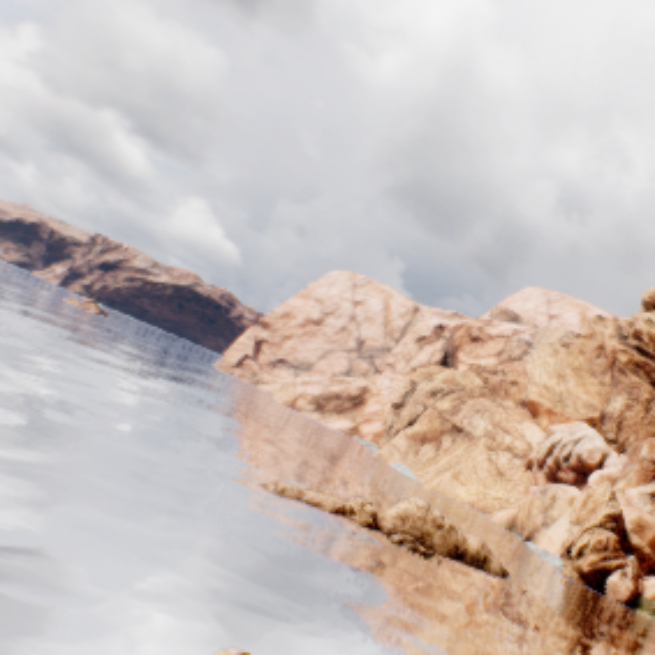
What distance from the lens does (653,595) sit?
56.9 m

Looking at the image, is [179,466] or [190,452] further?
[190,452]

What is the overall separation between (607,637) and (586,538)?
1774 centimetres

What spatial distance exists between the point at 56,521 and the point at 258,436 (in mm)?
41860

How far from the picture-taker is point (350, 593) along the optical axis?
30.7m

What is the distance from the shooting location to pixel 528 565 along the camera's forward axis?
56.3 meters

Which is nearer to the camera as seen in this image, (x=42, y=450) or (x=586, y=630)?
(x=42, y=450)

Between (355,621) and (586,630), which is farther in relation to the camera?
(586,630)

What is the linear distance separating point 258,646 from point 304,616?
4136mm

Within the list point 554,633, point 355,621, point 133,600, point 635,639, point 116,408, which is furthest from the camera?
point 116,408

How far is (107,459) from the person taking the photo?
37543mm

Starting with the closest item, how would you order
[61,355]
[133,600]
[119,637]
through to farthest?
[119,637] → [133,600] → [61,355]

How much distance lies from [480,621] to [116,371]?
47.4m

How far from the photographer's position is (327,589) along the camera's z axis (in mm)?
30079

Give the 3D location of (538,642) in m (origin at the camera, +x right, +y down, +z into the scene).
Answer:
(10.30, 15.35, 34.27)

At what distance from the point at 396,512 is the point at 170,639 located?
28.1m

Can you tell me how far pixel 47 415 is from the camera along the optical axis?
42055mm

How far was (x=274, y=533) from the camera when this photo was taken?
3563 centimetres

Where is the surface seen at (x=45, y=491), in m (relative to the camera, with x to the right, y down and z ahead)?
(-9.85, 6.04, 28.97)

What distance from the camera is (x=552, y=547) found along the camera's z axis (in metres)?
67.1

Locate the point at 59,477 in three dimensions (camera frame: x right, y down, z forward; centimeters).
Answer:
(-1018, 602, 3141)

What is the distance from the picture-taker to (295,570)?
30944 millimetres

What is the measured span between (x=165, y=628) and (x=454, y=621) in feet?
52.7
